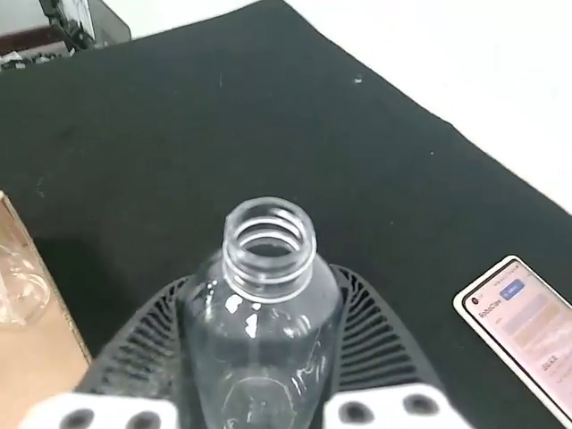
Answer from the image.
Going straight from the phone at <523, 314> to point <207, 147> covers 10 inches.
The distance from point <295, 135> to point <564, 356> is 10 inches.
In this image, the depth of point <564, 356> is roughly 10 inches.
Taking depth into account, point <165, 272> and point <310, 144> are 6 inches apart.
Of point <295, 135> and the phone at <523, 314>, the camera is farther from point <295, 135>.
Point <465, 41> lies at roughly 15 inches from the camera.
The range from the camera to point <165, 272> is 11 inches.
